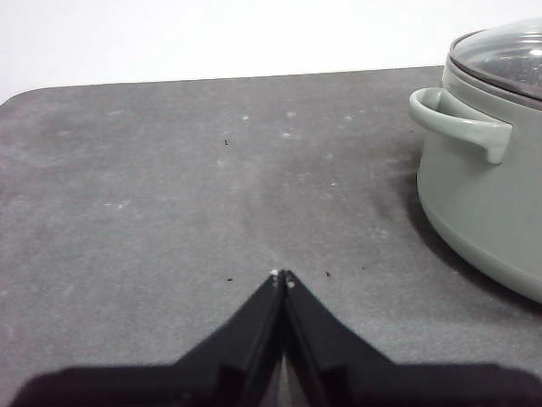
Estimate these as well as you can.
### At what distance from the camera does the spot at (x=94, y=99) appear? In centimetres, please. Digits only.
68.9

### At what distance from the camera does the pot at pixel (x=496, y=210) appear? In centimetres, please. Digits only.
25.4

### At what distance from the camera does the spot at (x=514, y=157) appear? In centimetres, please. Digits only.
23.4

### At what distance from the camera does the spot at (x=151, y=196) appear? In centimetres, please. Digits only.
41.6

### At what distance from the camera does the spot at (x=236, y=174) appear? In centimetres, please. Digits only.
44.8

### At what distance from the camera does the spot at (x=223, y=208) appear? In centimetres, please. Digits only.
39.3

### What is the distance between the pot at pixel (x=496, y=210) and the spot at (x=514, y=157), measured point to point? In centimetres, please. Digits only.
3.7

